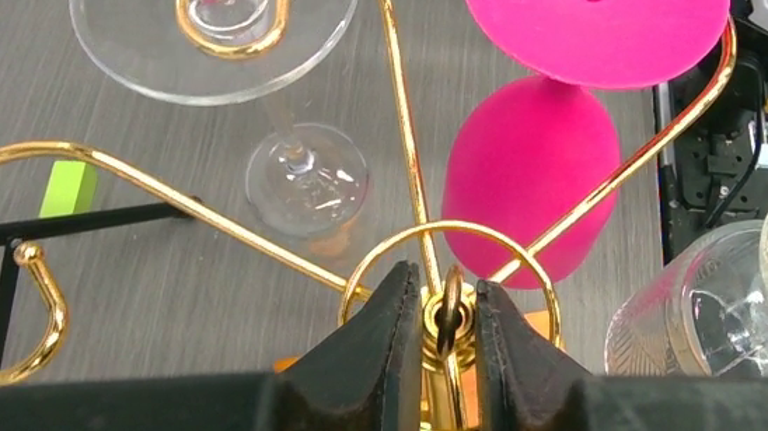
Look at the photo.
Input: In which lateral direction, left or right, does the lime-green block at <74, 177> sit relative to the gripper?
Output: left
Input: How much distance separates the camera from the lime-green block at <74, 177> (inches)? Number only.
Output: 18.7
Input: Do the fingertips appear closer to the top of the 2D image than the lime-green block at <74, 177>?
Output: no
